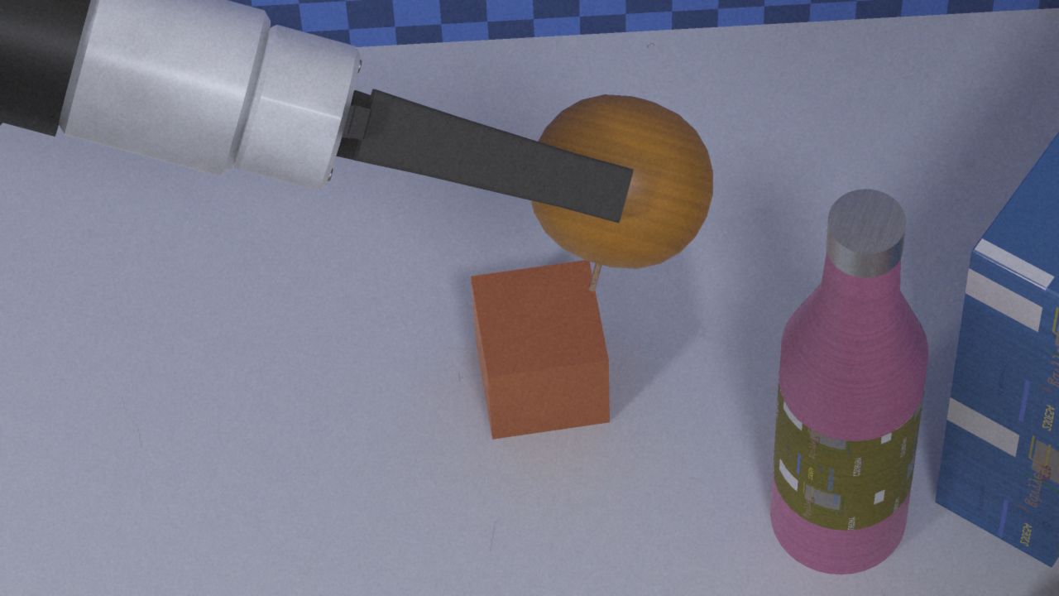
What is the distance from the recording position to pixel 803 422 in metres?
1.413

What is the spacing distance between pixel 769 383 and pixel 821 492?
0.391 ft

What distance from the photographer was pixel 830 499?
1.451 m

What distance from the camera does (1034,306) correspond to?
1.356 m

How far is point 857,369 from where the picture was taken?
4.514 ft

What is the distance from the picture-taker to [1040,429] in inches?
56.01

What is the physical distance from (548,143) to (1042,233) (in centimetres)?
23.0

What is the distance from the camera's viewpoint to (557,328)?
1.515m

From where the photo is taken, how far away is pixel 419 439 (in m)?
1.548

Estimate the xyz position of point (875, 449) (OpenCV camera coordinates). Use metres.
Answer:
(0.142, 0.062, 1.417)

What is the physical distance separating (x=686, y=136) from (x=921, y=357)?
0.206 meters

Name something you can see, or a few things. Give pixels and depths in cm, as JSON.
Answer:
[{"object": "cube", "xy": [541, 349], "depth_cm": 150.9}]

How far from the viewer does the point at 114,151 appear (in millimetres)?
1638

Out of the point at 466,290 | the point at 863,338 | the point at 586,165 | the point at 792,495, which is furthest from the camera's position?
the point at 466,290

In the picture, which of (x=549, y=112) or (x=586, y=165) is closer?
(x=586, y=165)

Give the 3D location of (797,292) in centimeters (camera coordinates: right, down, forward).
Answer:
(12.3, -0.2, 158.5)

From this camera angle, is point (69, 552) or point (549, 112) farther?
point (549, 112)

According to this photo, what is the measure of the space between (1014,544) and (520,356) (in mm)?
231
